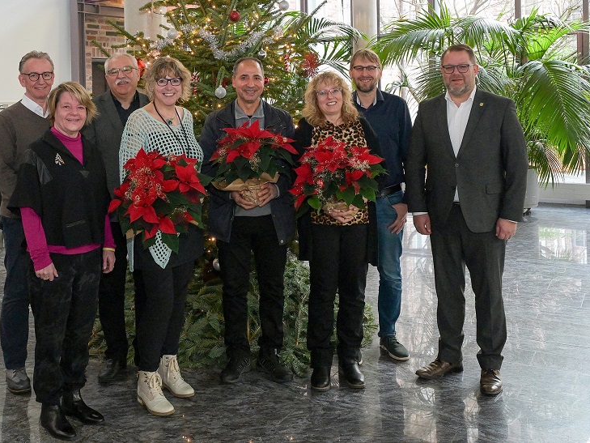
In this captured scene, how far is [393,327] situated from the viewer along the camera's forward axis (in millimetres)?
4623

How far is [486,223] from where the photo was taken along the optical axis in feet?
12.8

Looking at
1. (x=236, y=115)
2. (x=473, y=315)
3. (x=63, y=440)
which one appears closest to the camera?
(x=63, y=440)

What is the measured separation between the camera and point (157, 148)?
144 inches

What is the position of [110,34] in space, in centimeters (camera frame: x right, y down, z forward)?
(-309, -314, 1279)

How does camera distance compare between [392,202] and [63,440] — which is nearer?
[63,440]

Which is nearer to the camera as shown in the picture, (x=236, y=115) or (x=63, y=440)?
(x=63, y=440)

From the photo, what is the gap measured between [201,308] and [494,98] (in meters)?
2.11

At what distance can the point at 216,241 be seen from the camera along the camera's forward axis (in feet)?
15.3

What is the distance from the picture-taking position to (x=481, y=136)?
390 cm

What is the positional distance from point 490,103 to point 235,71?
4.33 feet

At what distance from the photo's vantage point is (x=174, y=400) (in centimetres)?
391

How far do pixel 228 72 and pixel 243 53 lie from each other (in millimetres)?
145

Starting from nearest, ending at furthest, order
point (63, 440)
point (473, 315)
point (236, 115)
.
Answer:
point (63, 440) → point (236, 115) → point (473, 315)

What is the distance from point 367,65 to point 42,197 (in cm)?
195

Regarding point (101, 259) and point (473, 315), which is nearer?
point (101, 259)

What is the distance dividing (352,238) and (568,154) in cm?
601

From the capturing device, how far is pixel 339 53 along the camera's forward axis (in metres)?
9.23

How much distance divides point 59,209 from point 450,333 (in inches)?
84.6

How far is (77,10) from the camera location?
11982 mm

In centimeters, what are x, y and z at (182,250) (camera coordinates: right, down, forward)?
(-55, 14, 373)

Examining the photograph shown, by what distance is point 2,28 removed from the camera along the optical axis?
10.8 metres

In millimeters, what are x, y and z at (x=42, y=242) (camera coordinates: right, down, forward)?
(-1091, 91, 3286)
